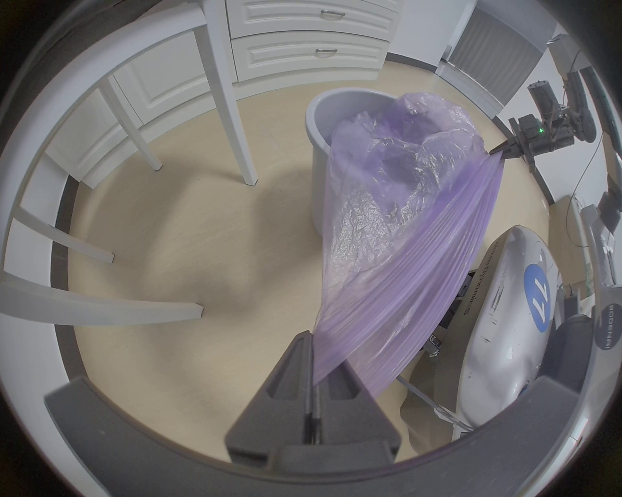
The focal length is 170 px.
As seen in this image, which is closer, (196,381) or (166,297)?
(196,381)

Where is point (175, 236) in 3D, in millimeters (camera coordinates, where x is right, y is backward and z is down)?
(-335, -345, -31)

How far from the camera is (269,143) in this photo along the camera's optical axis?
45.1cm

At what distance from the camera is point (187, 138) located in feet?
1.481

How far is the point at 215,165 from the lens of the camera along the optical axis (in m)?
0.415

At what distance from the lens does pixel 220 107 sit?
0.197 meters

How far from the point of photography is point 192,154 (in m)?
0.427

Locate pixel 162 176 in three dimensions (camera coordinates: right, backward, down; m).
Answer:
(-0.472, -0.396, -0.231)

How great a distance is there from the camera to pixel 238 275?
33.3 cm

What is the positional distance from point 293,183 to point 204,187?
0.243 meters

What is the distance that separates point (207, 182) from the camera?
395 mm

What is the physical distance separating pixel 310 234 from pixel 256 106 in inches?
22.94

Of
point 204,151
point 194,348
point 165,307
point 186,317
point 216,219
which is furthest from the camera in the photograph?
point 204,151

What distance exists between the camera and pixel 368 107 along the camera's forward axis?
215 mm

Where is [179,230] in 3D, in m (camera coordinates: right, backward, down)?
(-0.325, -0.351, -0.046)

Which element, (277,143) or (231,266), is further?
(277,143)

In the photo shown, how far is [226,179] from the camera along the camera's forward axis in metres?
0.401

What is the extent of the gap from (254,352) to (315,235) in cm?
27.7

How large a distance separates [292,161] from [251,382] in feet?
1.773

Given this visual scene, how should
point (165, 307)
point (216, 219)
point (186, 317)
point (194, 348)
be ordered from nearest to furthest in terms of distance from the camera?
point (165, 307) < point (186, 317) < point (194, 348) < point (216, 219)

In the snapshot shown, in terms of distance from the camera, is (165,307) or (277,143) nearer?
(165,307)

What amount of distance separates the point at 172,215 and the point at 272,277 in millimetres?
321

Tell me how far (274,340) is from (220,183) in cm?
40.4
